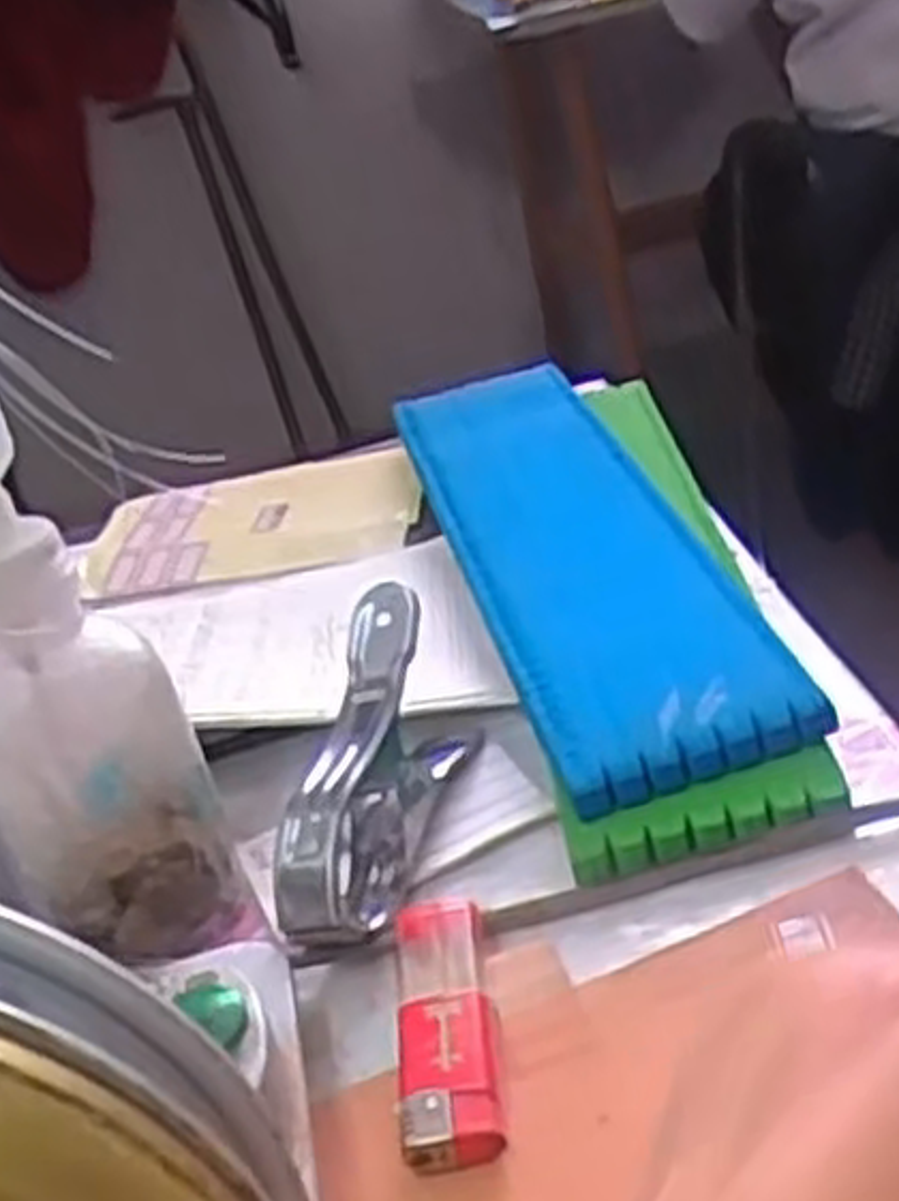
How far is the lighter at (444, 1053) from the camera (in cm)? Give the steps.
Endpoints: (427, 902), (456, 1170)
True span ≈ 6.7 cm
Span in the image = √((456 − 427)² + (1170 − 902)²) = 270 px
Focal length ≈ 1530 px
Depth = focal length × true span / span in the image = 1530 × 6.7 / 270 = 38.0 cm
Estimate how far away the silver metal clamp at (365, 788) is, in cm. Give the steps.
Endpoints: (418, 594), (296, 948)
True span ≈ 10.8 cm
Span in the image = √((418 − 296)² + (948 − 594)²) = 374 px
Depth = focal length × true span / span in the image = 1530 × 10.8 / 374 = 44.2 cm
